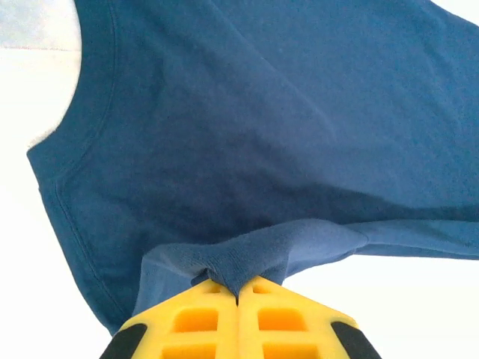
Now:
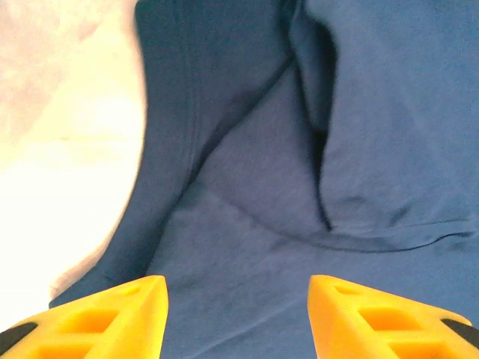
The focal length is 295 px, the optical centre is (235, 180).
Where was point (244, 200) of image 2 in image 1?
[158, 95]
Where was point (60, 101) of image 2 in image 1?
[21, 25]
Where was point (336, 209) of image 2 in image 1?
[232, 106]
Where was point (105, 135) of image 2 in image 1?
[54, 48]
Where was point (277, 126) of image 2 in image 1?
[177, 45]
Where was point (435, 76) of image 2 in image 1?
[303, 13]
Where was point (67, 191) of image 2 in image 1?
[32, 84]
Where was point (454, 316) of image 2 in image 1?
on the gripper
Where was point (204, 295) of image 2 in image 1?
[136, 161]
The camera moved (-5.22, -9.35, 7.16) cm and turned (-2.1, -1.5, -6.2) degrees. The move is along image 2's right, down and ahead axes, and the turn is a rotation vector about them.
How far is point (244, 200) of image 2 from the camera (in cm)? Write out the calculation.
Same point in image 1: (158, 95)
Lens distortion: small
Corrected for the turn = (158, 95) rotated by (2.1, 1.5, 6.2) degrees = (176, 76)
Disparity in y = 76 - 200 = -124 px
Pixels from centre = 76 - 180 = -104 px
Depth = (focal length × move down - pixels from centre × move ahead) / disparity = (295 × (-9.35) - (-104) × 7.16) / (-124) = (-2758.25 - (-744.64)) / (-124) = -2013.61 / (-124) = 16.2 cm
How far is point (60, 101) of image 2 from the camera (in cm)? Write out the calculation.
Same point in image 1: (21, 25)
Lens distortion: small
Corrected for the turn = (21, 25) rotated by (2.1, 1.5, 6.2) degrees = (47, -8)
Disparity in y = -8 - 101 = -109 px
Pixels from centre = -8 - 180 = -188 px
Depth = (focal length × move down - pixels from centre × move ahead) / disparity = (295 × (-9.35) - (-188) × 7.16) / (-109) = (-2758.25 - (-1346.08)) / (-109) = -1412.17 / (-109) = 13.0 cm
